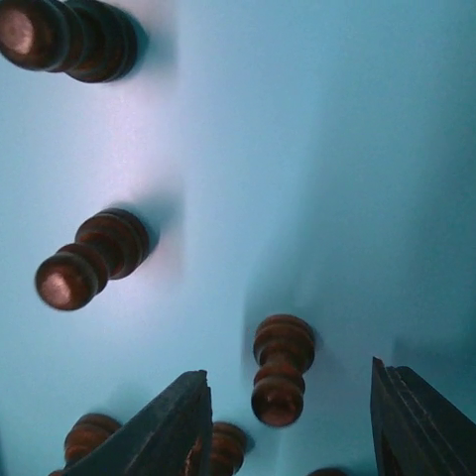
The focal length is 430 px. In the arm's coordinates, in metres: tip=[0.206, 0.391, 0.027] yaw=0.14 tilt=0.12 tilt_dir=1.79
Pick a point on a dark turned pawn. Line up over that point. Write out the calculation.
Dark turned pawn: at (285, 341)
Where the gripper would land: (299, 393)
Error right in the picture: about -0.003 m
Error up in the picture: about 0.007 m
Picture right, in the arm's axes = (cos(yaw), sin(yaw)) = (cos(0.14), sin(0.14)) = (0.990, 0.140)
Picture up, in the arm's axes = (-sin(yaw), cos(yaw)) = (-0.140, 0.990)
Move = error right * picture right + error up * picture up = -0.003 * (0.990, 0.140) + 0.007 * (-0.140, 0.990) = (-0.004, 0.007) m
Goal = tip + move = (0.206, 0.391) + (-0.004, 0.007) = (0.202, 0.398) m
Distance to move = sqrt((-0.004)^2 + 0.007^2) = 0.008 m
Lined up to begin with (within 0.02 m)? 0.008 < 0.02, so yes
